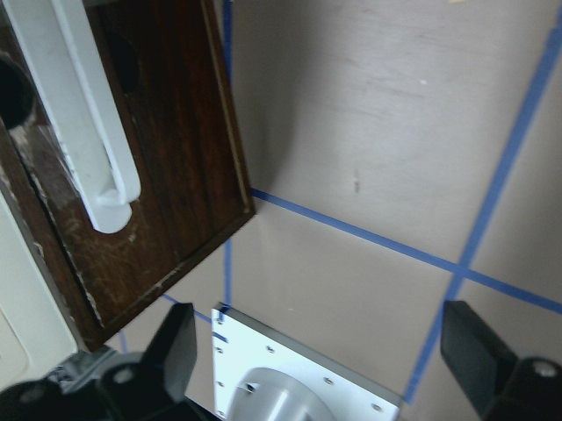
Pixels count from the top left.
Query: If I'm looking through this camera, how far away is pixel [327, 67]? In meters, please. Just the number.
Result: 0.315
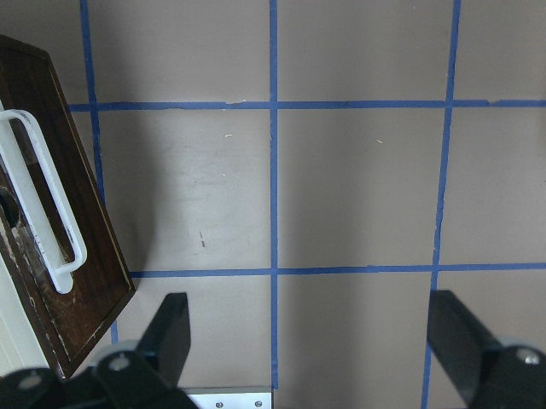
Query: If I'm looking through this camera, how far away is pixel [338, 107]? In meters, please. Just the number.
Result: 0.530
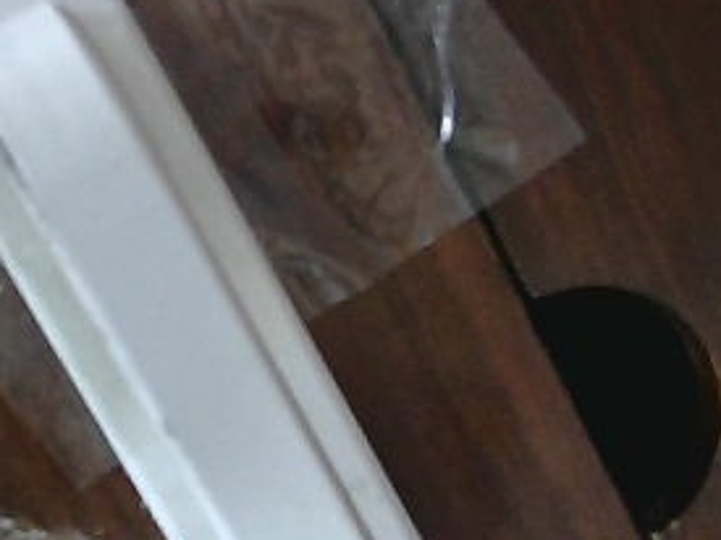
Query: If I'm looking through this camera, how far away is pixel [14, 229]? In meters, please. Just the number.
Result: 0.149
